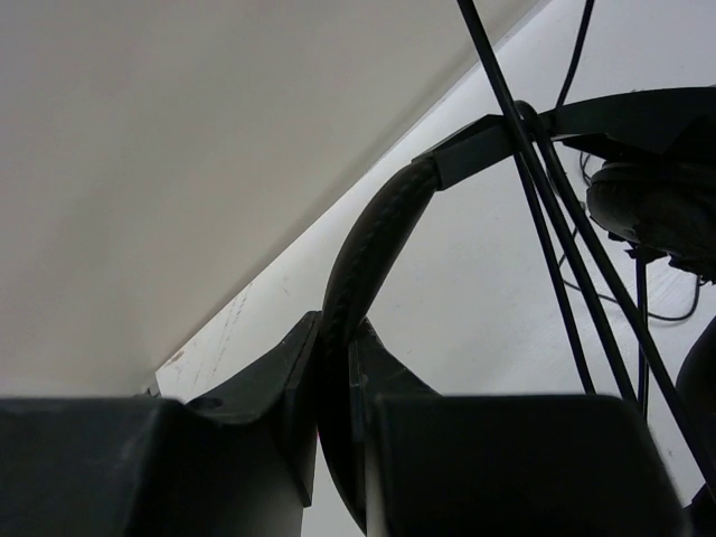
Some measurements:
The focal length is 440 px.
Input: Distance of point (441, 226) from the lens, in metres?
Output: Around 0.602 m
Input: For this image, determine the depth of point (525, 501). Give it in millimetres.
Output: Around 30 mm
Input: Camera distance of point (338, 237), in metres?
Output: Around 0.678 m
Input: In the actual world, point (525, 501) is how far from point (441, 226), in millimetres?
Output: Around 587 mm
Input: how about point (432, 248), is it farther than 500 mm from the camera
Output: Yep
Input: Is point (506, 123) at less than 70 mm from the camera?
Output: Nope
